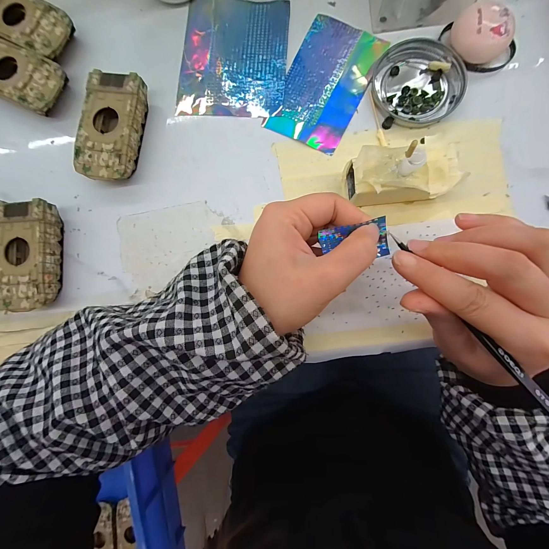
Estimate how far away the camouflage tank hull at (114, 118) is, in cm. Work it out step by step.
Endpoints: (122, 73), (100, 180)
True size ~ 10.3 cm
Size in pixels = sqrt((122 - 100)**2 + (180 - 73)**2) = 109 px
Focal length ~ 250 px
Depth = focal length * true size / size in pixels = 250 * 10.3 / 109 = 23.6 cm
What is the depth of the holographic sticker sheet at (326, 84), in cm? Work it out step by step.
Endpoints: (354, 27), (297, 140)
True size ~ 11.9 cm
Size in pixels = sqrt((354 - 297)**2 + (140 - 27)**2) = 127 px
Depth = focal length * true size / size in pixels = 250 * 11.9 / 127 = 23.4 cm
